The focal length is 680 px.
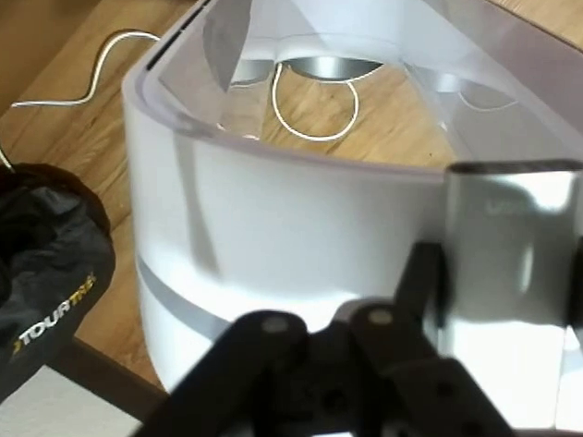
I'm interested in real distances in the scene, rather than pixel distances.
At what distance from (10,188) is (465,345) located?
43.30 inches

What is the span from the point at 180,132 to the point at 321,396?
91mm

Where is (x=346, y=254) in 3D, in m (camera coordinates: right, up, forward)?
(0.014, -0.009, 0.170)

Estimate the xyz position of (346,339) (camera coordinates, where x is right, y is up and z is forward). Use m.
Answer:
(0.010, -0.022, 0.123)

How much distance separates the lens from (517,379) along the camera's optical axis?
0.533ft

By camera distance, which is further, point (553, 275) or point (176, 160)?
point (176, 160)

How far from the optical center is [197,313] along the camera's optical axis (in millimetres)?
200

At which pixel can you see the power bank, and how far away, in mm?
(514, 242), 152 mm

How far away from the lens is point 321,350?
0.124 metres

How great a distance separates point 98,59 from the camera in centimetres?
118.6

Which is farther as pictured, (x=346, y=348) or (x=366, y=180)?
(x=366, y=180)

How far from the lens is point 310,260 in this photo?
17.4 cm

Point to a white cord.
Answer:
[93,84]

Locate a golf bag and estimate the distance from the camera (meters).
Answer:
[36, 294], 1.081 meters

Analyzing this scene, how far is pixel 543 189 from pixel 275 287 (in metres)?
0.074

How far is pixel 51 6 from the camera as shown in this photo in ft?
2.414

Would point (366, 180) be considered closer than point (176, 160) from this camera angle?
Yes

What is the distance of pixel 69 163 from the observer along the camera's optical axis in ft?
4.157

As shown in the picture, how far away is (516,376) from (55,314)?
104.4cm

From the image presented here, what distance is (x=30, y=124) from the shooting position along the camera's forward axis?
1.237 meters
